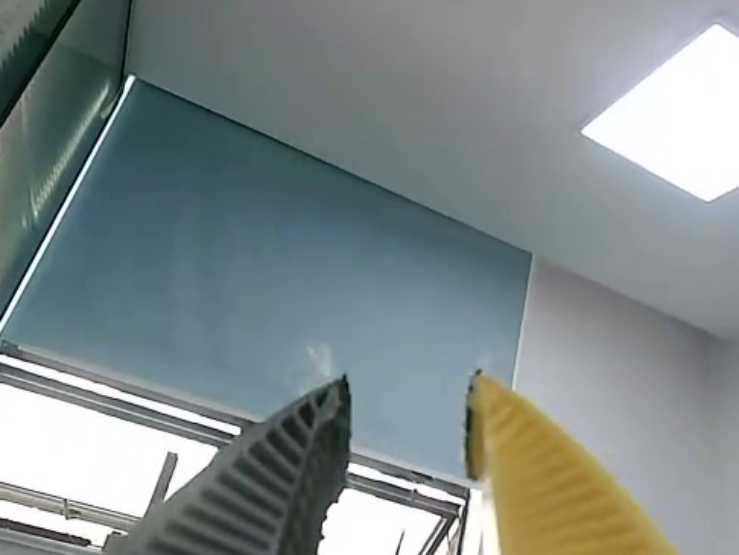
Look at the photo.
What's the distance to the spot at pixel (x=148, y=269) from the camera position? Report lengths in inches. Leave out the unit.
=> 99
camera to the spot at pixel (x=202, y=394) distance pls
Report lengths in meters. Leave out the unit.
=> 2.44
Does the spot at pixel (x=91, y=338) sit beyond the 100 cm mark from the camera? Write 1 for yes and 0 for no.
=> 1
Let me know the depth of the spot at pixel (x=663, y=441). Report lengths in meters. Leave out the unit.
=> 3.13
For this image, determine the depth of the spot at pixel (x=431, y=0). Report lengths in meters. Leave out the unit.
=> 2.10
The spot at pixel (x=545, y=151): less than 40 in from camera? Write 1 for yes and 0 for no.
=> 0
